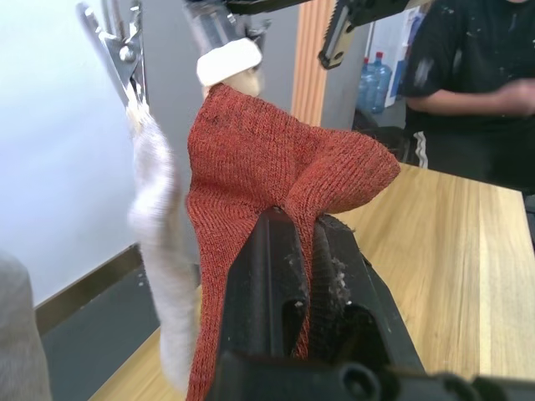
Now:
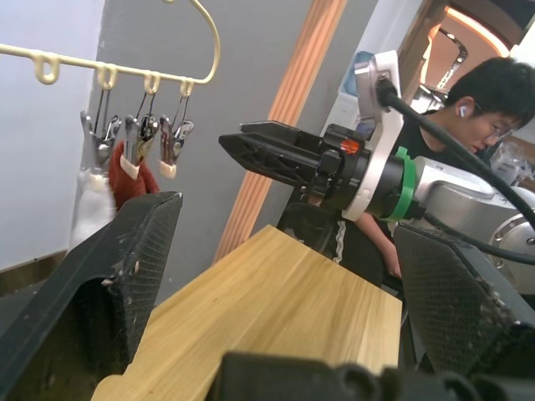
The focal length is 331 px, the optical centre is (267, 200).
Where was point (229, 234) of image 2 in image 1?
hidden
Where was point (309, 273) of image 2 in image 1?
[395, 185]
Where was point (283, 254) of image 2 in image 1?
hidden
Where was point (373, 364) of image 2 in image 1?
[501, 266]
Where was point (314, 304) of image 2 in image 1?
[409, 216]
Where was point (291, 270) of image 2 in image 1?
hidden
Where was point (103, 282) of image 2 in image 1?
on the gripper
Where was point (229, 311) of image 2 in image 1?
hidden
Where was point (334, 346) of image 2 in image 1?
[445, 255]
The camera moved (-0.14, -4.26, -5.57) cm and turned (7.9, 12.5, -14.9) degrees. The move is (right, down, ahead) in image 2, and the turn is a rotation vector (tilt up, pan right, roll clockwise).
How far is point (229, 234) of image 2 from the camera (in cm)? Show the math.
Match in image 1: hidden, so can't triangulate
Depth: about 58.3 cm
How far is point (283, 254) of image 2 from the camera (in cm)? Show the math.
Match in image 1: hidden, so can't triangulate
Depth: about 58.3 cm
